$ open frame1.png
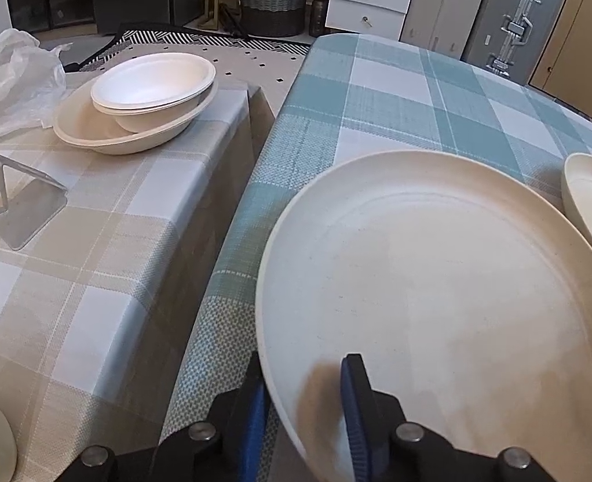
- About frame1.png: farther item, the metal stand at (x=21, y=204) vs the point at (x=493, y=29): point at (x=493, y=29)
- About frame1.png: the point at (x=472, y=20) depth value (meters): 1.2
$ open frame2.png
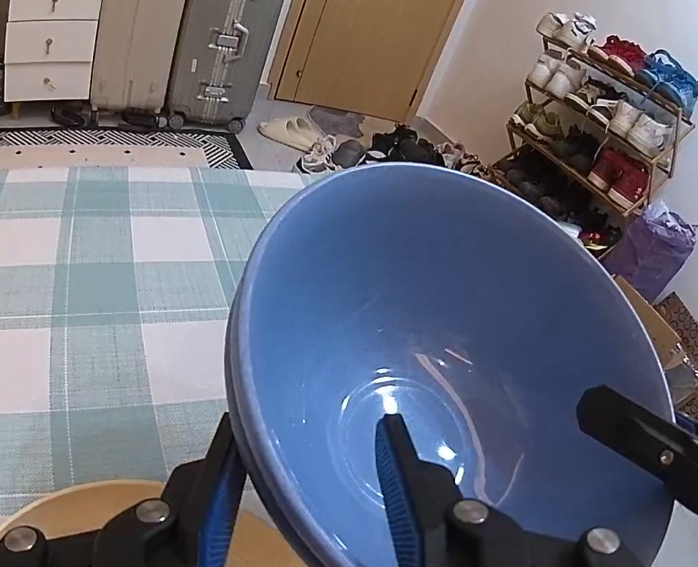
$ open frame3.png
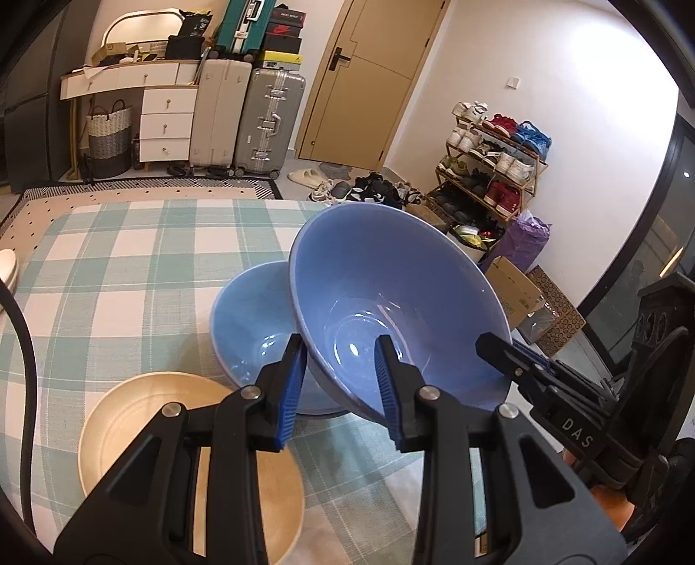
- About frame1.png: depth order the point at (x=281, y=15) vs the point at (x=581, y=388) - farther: point at (x=281, y=15)
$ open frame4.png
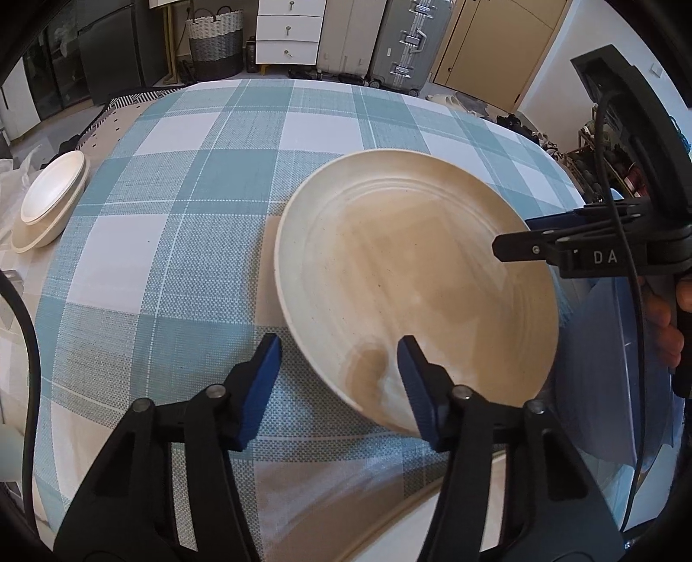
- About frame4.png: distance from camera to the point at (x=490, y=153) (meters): 0.3
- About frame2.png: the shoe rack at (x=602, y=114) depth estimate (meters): 1.5
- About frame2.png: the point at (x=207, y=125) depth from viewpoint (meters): 1.8
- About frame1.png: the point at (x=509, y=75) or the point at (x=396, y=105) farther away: point at (x=509, y=75)
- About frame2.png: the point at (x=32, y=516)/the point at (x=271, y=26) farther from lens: point at (x=271, y=26)
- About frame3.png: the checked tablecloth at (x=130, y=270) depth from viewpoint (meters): 0.3
